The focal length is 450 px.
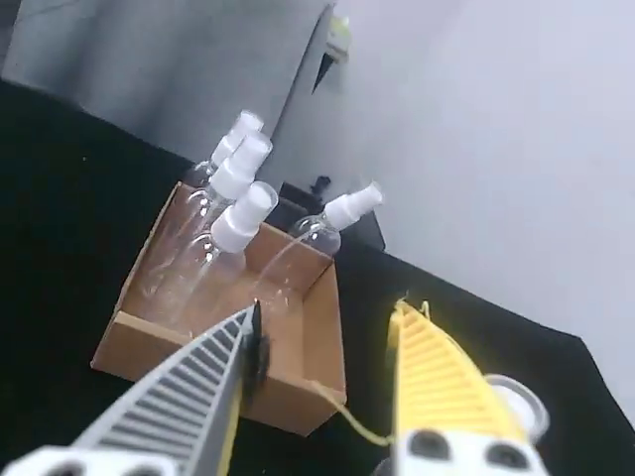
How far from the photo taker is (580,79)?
2.915ft

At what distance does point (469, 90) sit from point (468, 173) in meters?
0.229

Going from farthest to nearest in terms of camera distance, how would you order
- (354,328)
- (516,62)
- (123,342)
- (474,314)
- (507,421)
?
(516,62) > (474,314) > (354,328) > (123,342) > (507,421)

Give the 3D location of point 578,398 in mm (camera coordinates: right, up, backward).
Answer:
(369, -225, -614)

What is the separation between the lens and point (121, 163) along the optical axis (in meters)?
0.475

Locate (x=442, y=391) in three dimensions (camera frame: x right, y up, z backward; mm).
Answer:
(27, -32, -90)

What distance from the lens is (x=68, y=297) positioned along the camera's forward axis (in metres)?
0.324

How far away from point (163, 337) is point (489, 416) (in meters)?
0.237

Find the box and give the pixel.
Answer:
[159,347]

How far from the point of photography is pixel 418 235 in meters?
1.176

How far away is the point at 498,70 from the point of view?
42.55 inches

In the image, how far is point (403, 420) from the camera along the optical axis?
83 millimetres

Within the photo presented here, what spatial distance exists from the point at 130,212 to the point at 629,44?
91.0cm

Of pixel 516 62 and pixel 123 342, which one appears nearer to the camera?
pixel 123 342

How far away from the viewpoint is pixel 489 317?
25.51 inches

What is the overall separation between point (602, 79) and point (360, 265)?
655 millimetres

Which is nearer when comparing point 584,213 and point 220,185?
point 220,185

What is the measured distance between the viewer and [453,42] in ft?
4.093
